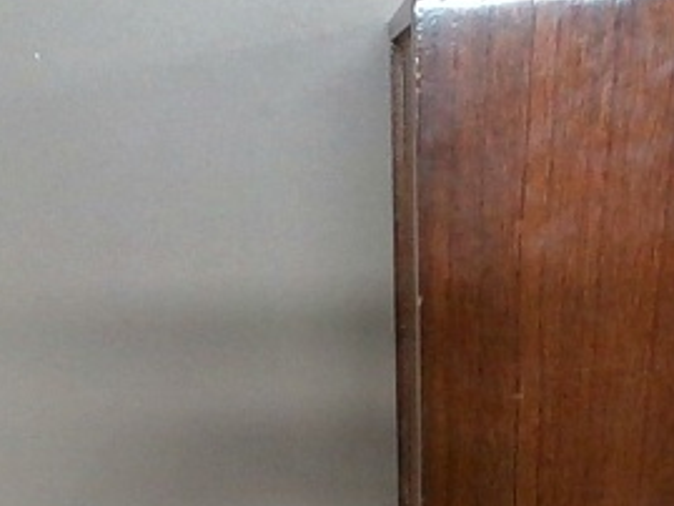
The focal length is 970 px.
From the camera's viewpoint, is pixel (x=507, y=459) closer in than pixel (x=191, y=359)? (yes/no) Yes.
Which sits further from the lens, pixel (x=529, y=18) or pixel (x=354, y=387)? pixel (x=354, y=387)
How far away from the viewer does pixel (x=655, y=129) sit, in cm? 35.1
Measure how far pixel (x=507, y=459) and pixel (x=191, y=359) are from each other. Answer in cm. 25.9
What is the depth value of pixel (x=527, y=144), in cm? 35.2
